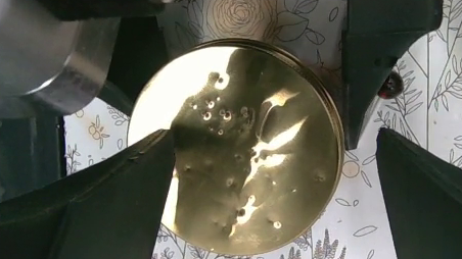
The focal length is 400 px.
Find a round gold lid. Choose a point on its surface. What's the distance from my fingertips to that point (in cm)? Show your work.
Where the fingertips would meet: at (275, 138), depth ≈ 14.9 cm
Round gold lid: at (252, 118), depth ≈ 14.6 cm
Forward = object depth - fingertip depth = 14.6 - 14.9 = -0.3 cm
Right of the fingertips ≈ -0.8 cm
Down from the fingertips ≈ -0.8 cm
Distance = √(forward² + right² + down²) = √((-0.3)² + (-0.8)² + (-0.8)²) = 1.2 cm
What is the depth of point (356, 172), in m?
0.209
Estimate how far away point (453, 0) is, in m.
0.190
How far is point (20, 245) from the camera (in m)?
0.061
